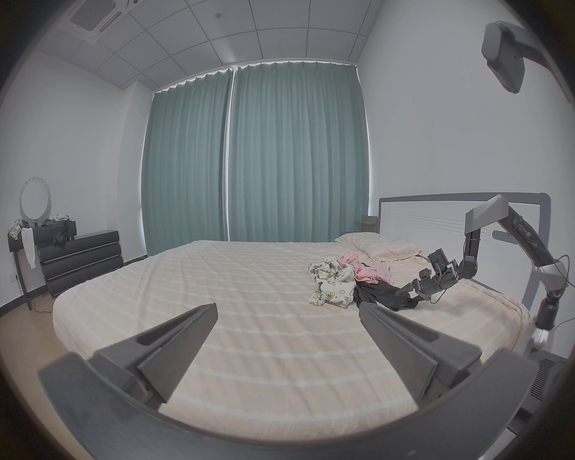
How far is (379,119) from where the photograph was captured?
1.33m

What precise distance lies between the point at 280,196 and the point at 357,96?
1.76 m

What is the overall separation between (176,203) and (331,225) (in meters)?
2.13

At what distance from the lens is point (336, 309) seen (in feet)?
1.61

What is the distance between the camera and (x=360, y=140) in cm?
169.4

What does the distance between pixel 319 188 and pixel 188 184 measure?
68.61 inches

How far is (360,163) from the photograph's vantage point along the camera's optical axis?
1.75 metres

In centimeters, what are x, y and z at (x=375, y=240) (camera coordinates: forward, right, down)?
(112.0, 69.2, 8.6)

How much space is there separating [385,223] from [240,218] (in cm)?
164.8

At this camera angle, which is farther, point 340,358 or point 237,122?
point 237,122

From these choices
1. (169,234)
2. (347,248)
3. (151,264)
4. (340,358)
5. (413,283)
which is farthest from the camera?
(169,234)

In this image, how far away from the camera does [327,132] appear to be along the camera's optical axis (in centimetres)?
170.3

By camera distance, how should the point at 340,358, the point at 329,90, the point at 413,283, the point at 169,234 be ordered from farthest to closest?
the point at 169,234
the point at 329,90
the point at 413,283
the point at 340,358

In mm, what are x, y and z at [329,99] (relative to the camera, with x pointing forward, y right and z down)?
(1624, 558, -1704)

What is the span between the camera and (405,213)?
107.2cm

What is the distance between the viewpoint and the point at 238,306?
20.11 inches

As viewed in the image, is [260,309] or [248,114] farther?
[248,114]

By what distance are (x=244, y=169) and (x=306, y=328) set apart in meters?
1.83

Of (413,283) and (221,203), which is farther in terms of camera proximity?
(221,203)

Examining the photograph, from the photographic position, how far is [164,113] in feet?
5.55

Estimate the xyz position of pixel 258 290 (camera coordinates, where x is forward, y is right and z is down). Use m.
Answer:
(0.631, -0.122, 0.259)

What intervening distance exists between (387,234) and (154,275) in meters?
1.82

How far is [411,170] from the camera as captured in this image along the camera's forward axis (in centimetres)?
99.1
